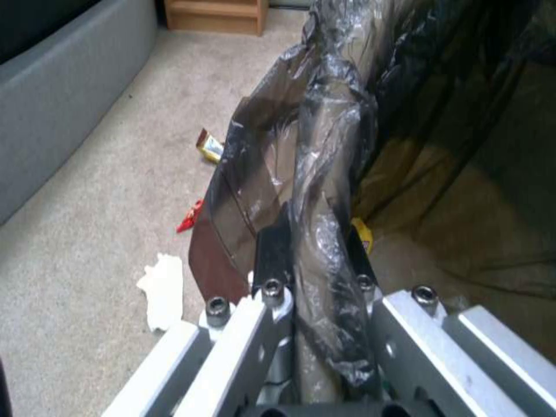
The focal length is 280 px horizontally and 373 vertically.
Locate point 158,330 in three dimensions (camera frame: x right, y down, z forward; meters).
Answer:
(-0.188, 0.143, 0.446)

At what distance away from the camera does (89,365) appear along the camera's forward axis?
0.409m

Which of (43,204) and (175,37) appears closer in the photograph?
(43,204)

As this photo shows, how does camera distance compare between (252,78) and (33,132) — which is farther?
(252,78)

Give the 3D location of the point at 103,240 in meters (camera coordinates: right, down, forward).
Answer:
(-0.332, 0.044, 0.539)

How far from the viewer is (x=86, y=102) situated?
0.717 meters

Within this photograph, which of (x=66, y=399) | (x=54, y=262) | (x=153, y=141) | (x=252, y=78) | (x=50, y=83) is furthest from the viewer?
(x=252, y=78)

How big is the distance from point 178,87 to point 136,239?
50.1 centimetres

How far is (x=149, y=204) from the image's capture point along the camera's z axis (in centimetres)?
59.9

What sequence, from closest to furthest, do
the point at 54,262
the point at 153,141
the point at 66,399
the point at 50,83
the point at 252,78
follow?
1. the point at 66,399
2. the point at 54,262
3. the point at 50,83
4. the point at 153,141
5. the point at 252,78

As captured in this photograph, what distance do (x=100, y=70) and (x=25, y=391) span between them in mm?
610

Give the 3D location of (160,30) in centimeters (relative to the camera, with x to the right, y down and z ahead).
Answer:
(-48.3, -54.8, 116.2)

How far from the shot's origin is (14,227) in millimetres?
542

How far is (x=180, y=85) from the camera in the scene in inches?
36.32

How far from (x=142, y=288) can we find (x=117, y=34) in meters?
0.638

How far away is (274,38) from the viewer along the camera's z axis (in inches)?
47.81

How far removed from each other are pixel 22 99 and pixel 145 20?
546mm

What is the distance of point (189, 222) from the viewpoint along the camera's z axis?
574 mm

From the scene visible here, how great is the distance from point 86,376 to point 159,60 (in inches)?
33.69

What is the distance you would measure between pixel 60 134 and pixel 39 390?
44.2cm

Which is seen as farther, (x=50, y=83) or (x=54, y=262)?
(x=50, y=83)

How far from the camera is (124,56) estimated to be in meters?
0.872

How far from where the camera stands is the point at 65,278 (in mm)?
486
